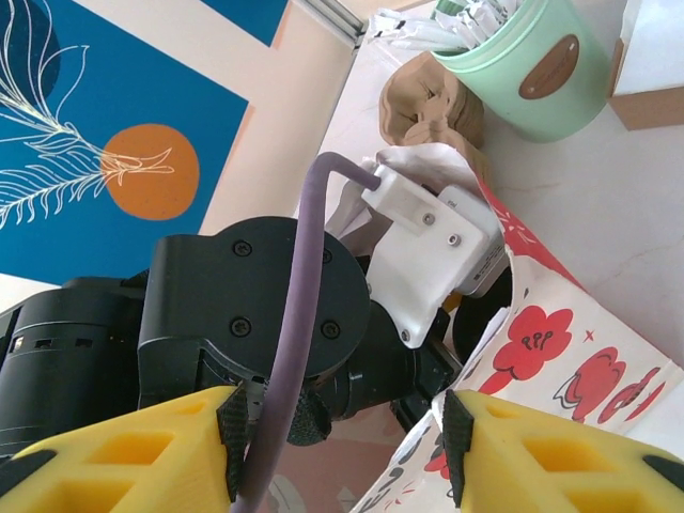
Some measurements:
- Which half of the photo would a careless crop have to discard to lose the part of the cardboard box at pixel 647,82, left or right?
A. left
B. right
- B.
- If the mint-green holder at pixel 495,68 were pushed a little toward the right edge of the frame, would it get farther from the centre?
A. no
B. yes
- B.
